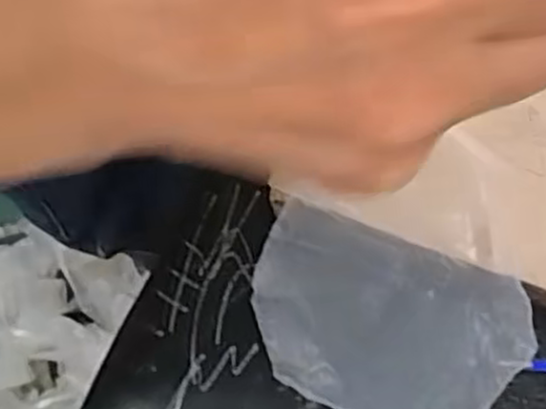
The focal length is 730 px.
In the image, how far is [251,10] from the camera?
0.13 metres

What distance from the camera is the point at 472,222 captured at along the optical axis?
0.22m

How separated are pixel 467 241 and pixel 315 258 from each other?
0.05 metres

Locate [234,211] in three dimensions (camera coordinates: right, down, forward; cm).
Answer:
(-1.2, 0.3, 26.2)

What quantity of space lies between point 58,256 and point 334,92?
2.930ft

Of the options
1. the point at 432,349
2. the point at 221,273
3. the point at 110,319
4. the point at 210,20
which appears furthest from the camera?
the point at 110,319

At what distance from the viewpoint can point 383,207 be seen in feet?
0.75

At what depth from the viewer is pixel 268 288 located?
9.28 inches

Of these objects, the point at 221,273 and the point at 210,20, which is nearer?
the point at 210,20

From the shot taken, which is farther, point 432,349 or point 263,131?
point 432,349

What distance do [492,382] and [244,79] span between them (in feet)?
0.42

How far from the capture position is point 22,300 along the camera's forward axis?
986mm

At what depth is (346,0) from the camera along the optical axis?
4.84 inches

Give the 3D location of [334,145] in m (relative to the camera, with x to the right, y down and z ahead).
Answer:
(0.012, -0.012, 0.145)

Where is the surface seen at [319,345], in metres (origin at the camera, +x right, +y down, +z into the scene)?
(0.015, 0.045, 0.229)

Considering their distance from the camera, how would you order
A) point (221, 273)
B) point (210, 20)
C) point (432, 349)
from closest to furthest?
point (210, 20)
point (432, 349)
point (221, 273)

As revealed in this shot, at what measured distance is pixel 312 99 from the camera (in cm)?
13.6

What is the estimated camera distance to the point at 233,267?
252 millimetres

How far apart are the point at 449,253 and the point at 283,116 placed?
0.330ft

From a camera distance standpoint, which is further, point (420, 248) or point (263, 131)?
point (420, 248)

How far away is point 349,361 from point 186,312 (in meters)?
0.06

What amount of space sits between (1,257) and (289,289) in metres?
0.86

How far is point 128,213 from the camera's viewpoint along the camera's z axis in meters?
0.39
